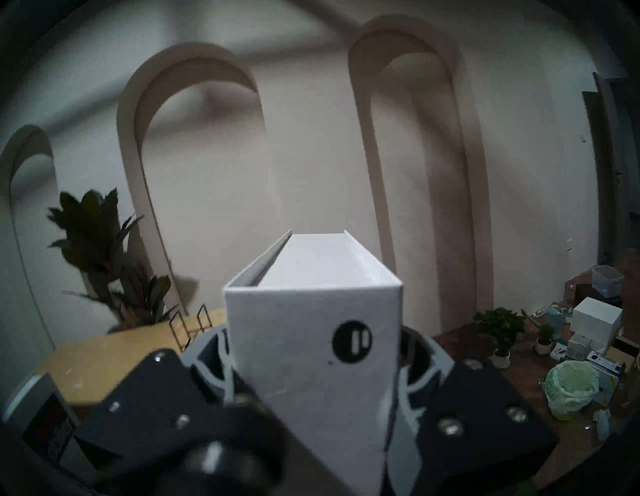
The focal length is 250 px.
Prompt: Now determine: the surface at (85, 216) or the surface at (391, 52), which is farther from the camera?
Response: The surface at (391, 52).

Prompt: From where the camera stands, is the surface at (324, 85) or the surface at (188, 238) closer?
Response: The surface at (324, 85).

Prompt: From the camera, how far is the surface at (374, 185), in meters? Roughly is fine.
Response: Around 1.5 metres.

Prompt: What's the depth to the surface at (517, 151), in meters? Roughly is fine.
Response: Around 1.4 metres.

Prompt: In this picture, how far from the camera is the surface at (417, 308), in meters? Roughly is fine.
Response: Around 1.7 metres.

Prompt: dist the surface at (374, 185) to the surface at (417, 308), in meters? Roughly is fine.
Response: Around 0.9 metres.

